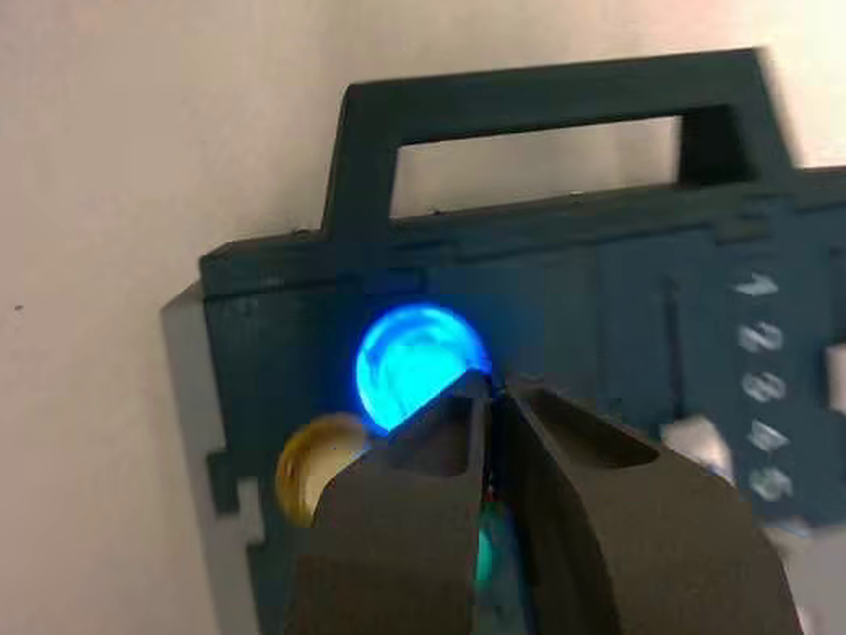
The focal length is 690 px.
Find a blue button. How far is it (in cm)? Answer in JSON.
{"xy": [418, 362], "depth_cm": 16.9}
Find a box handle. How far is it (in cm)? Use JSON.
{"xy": [541, 96], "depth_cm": 17.8}
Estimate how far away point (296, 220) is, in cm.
25.1
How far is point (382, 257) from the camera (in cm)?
17.2
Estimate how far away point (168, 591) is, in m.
0.25
